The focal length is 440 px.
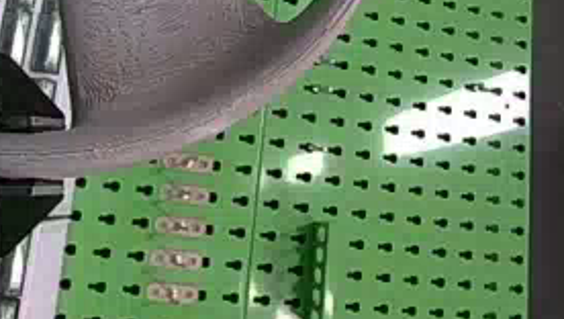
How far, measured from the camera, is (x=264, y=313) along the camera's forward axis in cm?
68.5

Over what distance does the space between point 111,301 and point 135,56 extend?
1.898ft

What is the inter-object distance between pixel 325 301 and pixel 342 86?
349mm

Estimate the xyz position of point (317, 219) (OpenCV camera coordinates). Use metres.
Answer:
(0.056, 0.097, 0.723)

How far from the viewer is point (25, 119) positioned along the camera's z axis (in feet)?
0.41

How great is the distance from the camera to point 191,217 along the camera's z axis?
2.207 feet

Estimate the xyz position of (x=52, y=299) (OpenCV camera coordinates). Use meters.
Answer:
(-0.317, 0.193, 0.580)

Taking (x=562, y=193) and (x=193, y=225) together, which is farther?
(x=562, y=193)

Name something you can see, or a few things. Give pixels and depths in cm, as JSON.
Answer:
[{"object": "gray wheel", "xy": [215, 101], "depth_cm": 13.9}]

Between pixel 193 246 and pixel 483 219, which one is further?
pixel 483 219

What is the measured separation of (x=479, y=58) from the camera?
32.90 inches

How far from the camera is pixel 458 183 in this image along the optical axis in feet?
2.61

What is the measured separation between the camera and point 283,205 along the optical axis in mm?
712

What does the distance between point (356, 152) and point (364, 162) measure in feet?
0.07

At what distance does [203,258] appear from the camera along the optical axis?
680 millimetres

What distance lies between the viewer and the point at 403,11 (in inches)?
31.79

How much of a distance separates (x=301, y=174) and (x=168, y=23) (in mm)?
598
